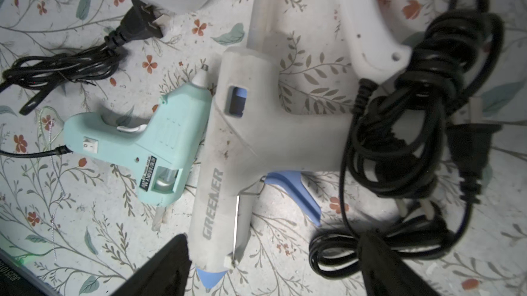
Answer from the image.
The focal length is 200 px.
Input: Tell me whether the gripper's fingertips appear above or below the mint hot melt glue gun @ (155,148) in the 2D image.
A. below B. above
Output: A
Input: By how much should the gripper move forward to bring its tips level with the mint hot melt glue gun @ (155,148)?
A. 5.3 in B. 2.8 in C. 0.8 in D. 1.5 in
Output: B
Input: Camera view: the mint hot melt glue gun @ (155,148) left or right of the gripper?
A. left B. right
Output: A
